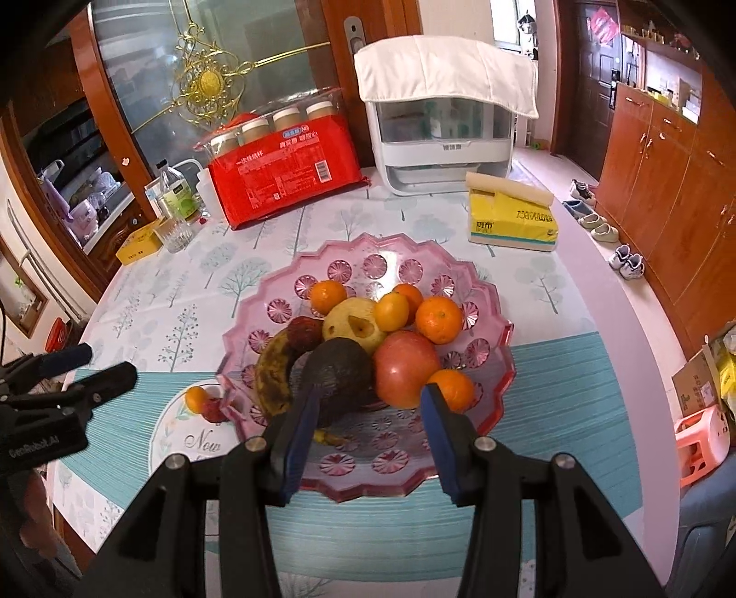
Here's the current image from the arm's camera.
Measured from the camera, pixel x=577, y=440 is 20.5cm away.
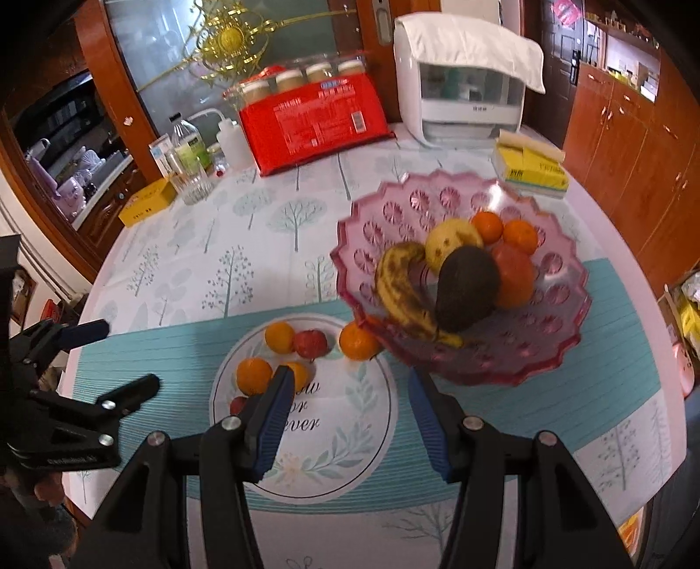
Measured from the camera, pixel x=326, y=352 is 27.6cm away.
